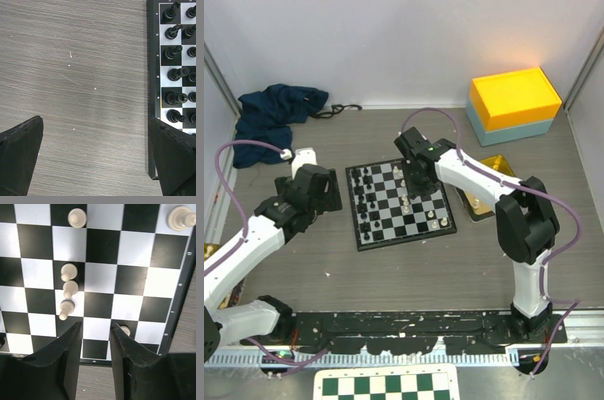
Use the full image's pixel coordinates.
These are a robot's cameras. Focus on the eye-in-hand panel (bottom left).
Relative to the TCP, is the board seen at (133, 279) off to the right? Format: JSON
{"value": true}

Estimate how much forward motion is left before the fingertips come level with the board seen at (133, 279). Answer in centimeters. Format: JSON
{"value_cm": 5.4}

